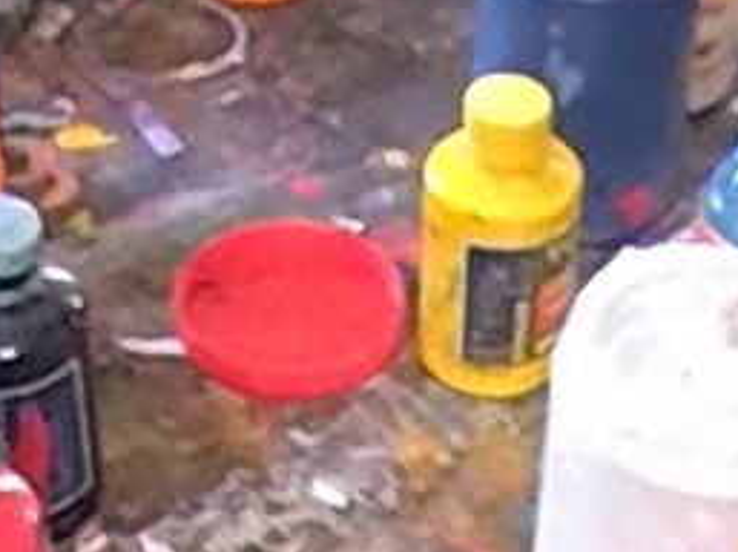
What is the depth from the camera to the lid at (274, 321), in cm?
78.8
